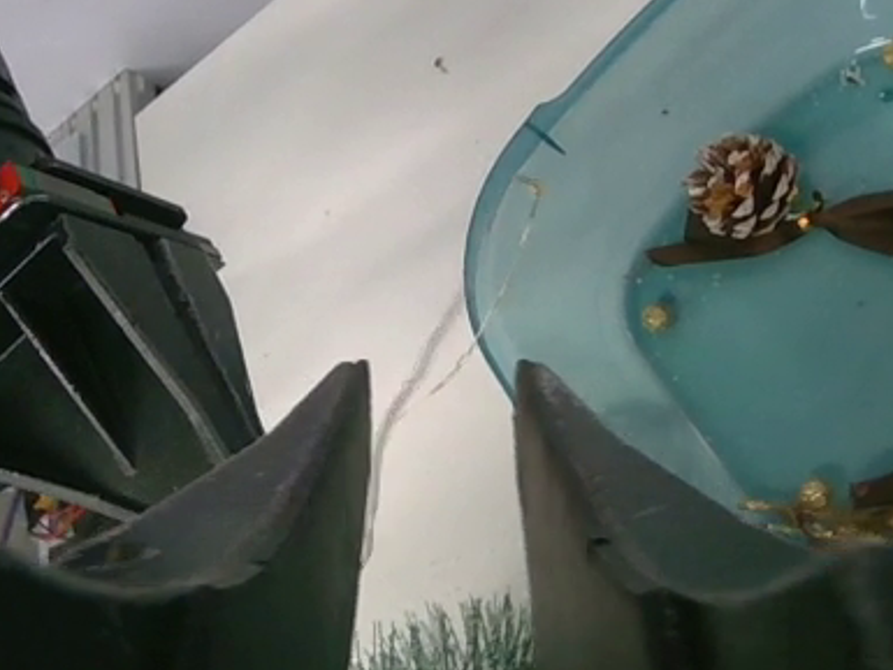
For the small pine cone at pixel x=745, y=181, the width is 0.043 meters.
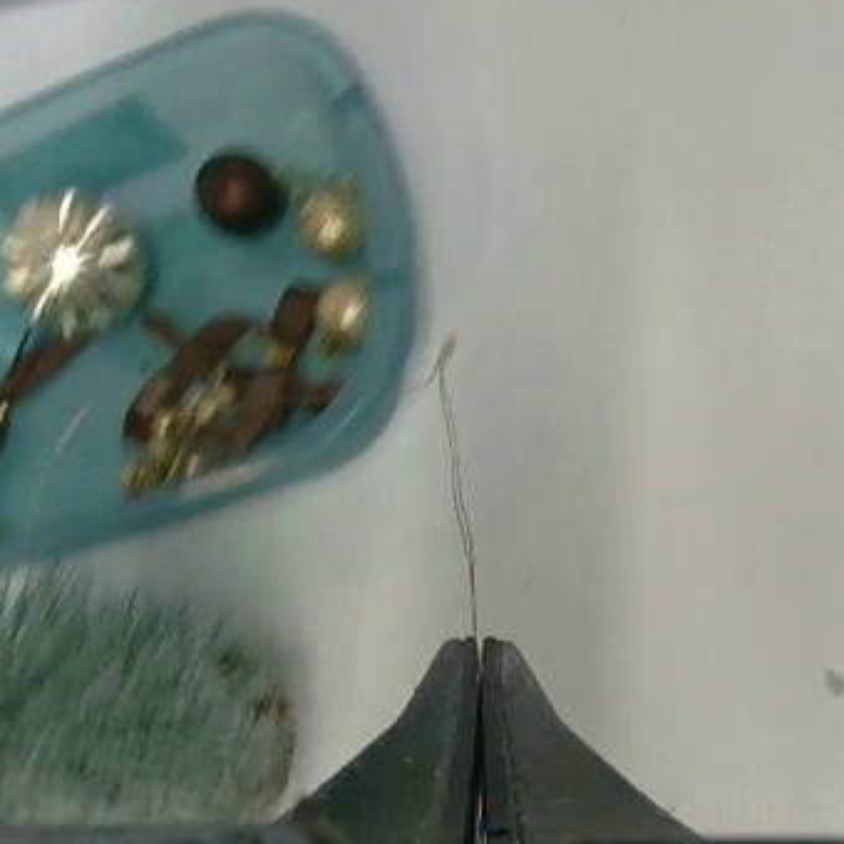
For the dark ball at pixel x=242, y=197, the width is 0.046 meters.
